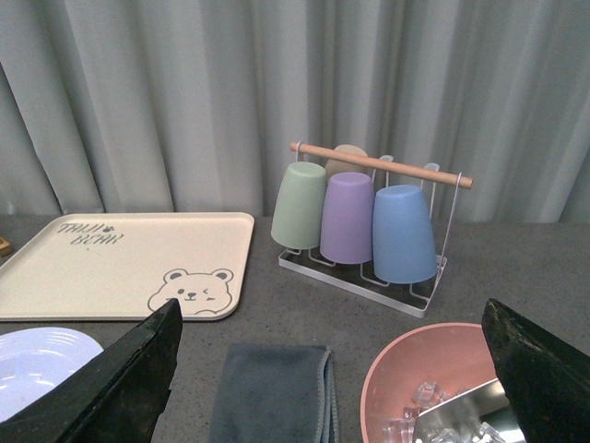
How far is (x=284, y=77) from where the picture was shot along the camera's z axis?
60.0cm

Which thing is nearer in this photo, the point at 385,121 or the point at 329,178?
the point at 329,178

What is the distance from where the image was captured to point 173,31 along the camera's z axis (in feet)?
1.802

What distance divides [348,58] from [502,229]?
410 millimetres

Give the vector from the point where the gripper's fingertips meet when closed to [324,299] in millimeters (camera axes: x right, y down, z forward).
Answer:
(32, 80, 413)

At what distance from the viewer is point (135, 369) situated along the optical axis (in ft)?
0.245

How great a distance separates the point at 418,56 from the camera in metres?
0.592

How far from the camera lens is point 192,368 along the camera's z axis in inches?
16.49

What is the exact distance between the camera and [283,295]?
0.521 m

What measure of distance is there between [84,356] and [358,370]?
0.308m

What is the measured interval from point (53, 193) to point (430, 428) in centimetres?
75.1

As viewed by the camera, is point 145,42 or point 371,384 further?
point 145,42

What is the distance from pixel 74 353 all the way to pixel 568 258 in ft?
2.358

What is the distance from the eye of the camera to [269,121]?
25.60 inches

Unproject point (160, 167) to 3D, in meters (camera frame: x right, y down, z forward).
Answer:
(-0.247, -0.107, 0.672)

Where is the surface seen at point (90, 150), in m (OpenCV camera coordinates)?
(-0.374, -0.137, 0.666)

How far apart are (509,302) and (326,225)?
275mm

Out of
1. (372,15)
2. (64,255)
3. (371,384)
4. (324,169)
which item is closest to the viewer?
(371,384)

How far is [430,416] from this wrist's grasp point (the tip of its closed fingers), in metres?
0.263

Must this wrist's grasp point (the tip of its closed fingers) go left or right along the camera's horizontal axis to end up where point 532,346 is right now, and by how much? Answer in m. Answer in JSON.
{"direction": "right", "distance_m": 0.044}

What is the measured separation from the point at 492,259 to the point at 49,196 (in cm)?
81.5

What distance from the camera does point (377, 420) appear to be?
30.1 centimetres

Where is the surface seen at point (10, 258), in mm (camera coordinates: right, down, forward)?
(-466, 54, 595)

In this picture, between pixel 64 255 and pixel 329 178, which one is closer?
pixel 329 178

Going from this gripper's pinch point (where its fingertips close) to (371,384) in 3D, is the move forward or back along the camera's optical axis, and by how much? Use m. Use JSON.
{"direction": "forward", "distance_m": 0.189}

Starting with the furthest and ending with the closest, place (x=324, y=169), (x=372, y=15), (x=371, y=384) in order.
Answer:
1. (x=372, y=15)
2. (x=324, y=169)
3. (x=371, y=384)

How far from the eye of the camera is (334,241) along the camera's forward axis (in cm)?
48.3
